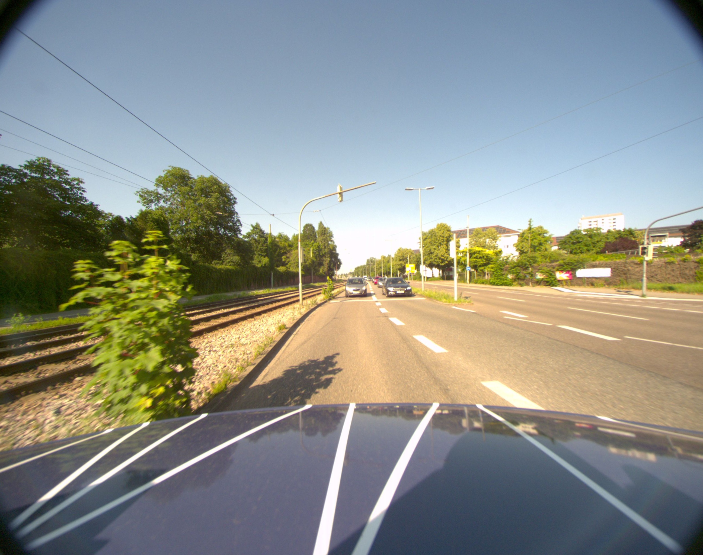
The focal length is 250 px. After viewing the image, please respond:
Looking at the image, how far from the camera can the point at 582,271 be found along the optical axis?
2248 centimetres

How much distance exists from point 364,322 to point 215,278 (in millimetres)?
21915

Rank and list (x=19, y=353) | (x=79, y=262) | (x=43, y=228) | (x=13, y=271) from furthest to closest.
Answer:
(x=43, y=228) → (x=79, y=262) → (x=13, y=271) → (x=19, y=353)

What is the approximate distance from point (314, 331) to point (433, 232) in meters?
65.5

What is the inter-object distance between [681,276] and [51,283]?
3933cm

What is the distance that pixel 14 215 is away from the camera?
12252 millimetres

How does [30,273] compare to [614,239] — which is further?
[614,239]

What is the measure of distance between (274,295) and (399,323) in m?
18.5

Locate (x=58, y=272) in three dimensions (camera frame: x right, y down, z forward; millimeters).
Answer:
(-14725, -379, 12330)

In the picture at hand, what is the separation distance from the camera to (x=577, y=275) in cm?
2298

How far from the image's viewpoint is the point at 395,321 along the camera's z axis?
895 cm

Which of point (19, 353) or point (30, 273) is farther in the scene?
point (30, 273)

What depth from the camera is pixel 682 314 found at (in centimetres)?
931

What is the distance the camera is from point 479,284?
3638 cm

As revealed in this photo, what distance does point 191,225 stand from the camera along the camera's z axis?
30792 mm

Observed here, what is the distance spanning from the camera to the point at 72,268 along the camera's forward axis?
12768 millimetres

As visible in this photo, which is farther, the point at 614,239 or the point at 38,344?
the point at 614,239

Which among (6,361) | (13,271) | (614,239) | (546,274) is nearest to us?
(6,361)

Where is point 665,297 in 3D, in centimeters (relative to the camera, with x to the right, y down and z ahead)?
(1911, 109, 1512)

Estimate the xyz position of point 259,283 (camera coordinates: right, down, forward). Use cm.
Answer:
(-1355, 50, 3592)

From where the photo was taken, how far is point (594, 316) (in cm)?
893

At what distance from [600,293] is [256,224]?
257ft

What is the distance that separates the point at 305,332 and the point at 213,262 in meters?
27.5
